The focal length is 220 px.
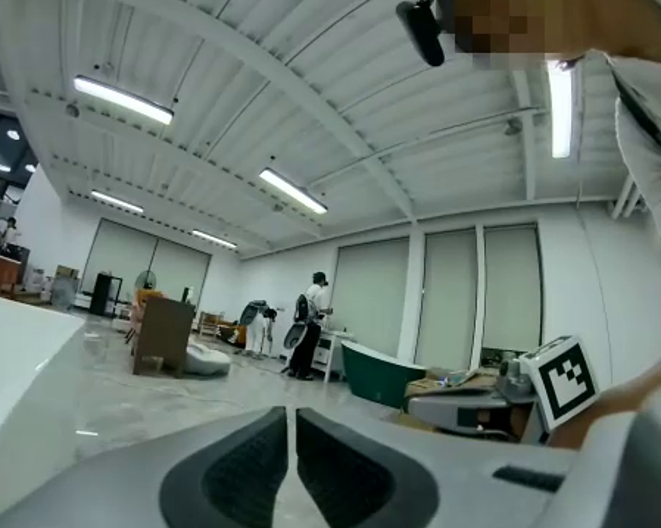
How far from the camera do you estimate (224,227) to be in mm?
5236

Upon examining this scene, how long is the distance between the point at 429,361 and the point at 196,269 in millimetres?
5738

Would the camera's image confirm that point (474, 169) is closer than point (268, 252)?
Yes

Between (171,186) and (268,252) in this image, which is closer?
(171,186)

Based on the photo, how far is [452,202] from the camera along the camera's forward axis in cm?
331.2

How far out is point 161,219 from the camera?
459.7cm

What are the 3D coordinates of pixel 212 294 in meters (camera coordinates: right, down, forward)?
(-3.213, 0.785, 5.510)

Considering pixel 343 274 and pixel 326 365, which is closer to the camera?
pixel 326 365

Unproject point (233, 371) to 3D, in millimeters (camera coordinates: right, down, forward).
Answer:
(-1297, 1446, 2584)

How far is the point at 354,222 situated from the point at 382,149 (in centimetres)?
187.5

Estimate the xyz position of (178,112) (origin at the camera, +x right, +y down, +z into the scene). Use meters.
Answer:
(-1.748, -1.972, 2.161)

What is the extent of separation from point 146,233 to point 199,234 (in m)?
1.40

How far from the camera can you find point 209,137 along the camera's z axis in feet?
8.59

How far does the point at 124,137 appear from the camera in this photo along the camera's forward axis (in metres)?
2.15

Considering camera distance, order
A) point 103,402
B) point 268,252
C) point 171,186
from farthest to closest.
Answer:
point 268,252 → point 171,186 → point 103,402

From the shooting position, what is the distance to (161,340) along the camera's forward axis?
161.8 cm

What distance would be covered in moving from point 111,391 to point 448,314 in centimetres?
392.4

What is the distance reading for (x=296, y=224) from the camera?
447.7cm

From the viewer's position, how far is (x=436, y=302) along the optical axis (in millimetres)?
3280

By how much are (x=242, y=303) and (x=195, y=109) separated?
16.261 feet

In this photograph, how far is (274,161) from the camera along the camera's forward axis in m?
3.08

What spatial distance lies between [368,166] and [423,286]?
1958 mm

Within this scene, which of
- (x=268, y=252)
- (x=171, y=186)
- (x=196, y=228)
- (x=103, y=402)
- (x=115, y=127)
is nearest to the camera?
(x=103, y=402)
